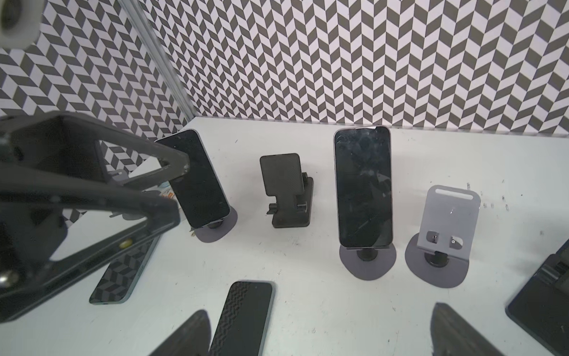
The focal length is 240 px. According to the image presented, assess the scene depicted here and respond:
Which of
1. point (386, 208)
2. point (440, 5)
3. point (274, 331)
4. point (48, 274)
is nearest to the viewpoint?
point (48, 274)

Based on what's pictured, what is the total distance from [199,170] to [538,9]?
1.957 ft

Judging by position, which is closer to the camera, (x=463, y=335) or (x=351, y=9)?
(x=463, y=335)

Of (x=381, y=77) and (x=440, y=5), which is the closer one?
(x=440, y=5)

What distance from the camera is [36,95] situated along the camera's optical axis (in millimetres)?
559

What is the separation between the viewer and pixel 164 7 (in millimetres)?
663

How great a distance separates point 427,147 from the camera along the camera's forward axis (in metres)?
0.474

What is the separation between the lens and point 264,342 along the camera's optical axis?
12.20 inches

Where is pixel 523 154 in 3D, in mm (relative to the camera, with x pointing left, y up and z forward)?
(-448, 44, 403)

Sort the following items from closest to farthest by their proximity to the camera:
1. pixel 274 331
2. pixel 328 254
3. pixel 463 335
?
pixel 463 335, pixel 274 331, pixel 328 254

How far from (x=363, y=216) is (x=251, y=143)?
42.3 cm

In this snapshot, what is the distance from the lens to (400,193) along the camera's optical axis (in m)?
0.419

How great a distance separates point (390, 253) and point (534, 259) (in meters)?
0.189

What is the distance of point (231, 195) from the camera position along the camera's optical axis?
0.530 meters

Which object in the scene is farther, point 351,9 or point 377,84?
point 377,84

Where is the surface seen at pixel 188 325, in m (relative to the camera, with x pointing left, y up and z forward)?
(0.033, -0.048, 0.086)

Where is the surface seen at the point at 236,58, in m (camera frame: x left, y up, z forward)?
(0.120, 0.294, 0.656)

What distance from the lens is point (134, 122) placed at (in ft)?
2.395

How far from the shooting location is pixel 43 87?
0.567m

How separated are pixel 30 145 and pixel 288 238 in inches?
12.61

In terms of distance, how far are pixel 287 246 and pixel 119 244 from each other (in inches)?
11.69

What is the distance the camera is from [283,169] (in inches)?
15.41

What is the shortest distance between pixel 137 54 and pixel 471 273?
0.884 m
